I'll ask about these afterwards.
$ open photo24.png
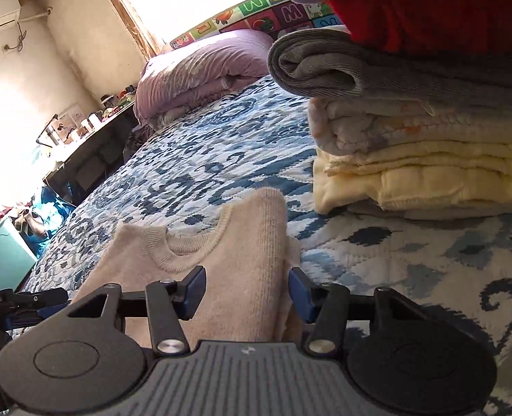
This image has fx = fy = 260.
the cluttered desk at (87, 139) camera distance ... 115.8 centimeters
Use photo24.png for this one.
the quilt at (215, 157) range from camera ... 48.0 centimeters
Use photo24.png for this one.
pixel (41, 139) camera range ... 123.0 centimeters
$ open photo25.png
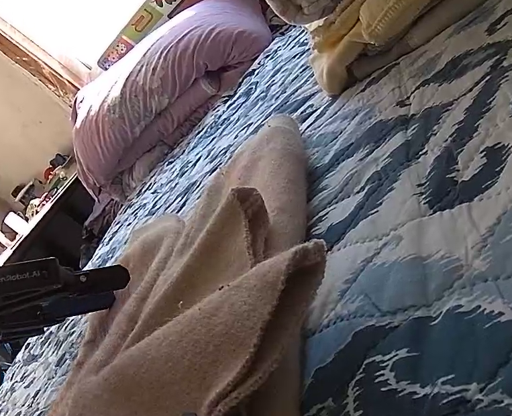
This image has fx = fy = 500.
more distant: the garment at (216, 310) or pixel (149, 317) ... pixel (149, 317)
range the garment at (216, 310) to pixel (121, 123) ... 123.8 centimeters
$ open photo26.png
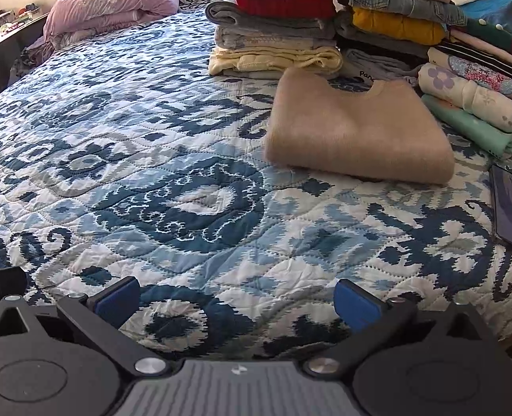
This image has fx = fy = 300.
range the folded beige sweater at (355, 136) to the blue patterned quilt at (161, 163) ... 25.3 centimeters
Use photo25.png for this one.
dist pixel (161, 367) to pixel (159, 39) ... 130.7 centimeters
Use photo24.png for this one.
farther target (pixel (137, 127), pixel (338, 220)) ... pixel (137, 127)
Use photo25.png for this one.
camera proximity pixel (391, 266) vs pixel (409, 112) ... pixel (391, 266)
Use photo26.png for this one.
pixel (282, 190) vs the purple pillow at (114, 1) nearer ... pixel (282, 190)
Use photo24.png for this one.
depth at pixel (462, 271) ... 13.5 centimeters
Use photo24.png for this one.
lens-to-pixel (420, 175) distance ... 16.2 centimeters
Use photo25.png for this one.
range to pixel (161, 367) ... 14.0 centimeters
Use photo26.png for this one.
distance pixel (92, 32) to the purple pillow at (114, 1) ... 22.6 centimeters
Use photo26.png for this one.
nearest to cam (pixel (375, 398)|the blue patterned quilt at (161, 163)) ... pixel (375, 398)
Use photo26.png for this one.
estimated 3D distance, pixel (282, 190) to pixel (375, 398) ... 30.0 centimeters
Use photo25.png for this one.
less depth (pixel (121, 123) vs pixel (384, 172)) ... pixel (384, 172)
